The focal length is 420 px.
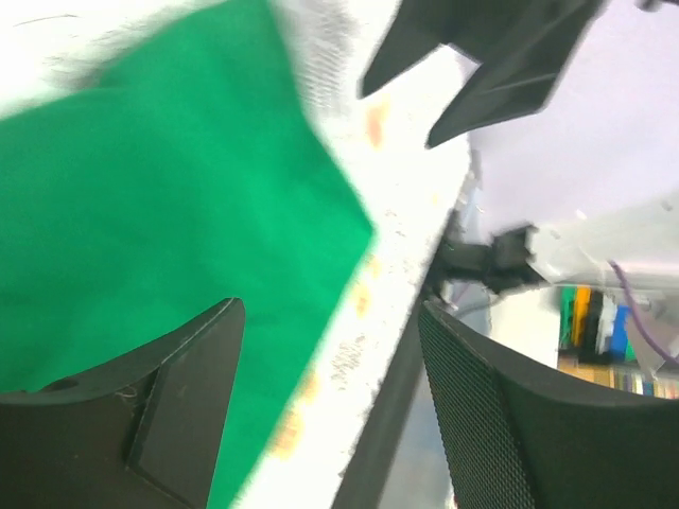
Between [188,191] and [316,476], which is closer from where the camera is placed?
[188,191]

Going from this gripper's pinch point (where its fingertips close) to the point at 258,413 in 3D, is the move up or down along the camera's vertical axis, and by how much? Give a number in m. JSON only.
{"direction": "down", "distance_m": 0.068}

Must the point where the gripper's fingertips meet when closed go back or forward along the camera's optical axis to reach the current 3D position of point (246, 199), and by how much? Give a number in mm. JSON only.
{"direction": "forward", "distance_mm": 66}

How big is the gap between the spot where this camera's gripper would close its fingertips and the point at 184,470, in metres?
0.07

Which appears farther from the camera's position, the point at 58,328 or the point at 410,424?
the point at 410,424

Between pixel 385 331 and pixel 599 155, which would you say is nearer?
pixel 385 331

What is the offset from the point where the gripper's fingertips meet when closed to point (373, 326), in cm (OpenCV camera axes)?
(4.6, 5.3, 28.9)

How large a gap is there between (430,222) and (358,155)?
23.9 centimetres

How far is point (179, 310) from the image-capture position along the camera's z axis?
18.5cm

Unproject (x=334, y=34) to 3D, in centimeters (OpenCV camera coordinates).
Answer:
(0.3, -18.0, 33.3)

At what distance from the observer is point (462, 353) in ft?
0.32

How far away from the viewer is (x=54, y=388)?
0.07 metres

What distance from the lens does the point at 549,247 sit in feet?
1.75

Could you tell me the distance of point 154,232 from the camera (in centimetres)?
16.7

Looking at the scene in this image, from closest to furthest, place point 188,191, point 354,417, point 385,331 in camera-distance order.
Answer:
1. point 188,191
2. point 354,417
3. point 385,331

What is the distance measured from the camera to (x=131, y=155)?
154 millimetres

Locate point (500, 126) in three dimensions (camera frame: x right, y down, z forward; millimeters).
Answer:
(314, -244, 767)

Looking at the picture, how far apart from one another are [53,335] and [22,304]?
0.051 ft

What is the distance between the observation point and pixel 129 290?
16.2 cm

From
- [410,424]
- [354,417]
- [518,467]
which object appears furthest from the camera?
[410,424]

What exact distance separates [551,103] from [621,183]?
0.684 feet

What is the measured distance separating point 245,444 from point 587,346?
3.16 m

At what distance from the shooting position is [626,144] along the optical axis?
70.5cm

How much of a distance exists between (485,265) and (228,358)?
1.771 feet

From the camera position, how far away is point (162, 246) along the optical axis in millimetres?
172

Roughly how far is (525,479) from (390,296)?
16.17 inches

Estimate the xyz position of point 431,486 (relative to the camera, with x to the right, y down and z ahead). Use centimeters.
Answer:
(16.8, 38.3, 69.2)
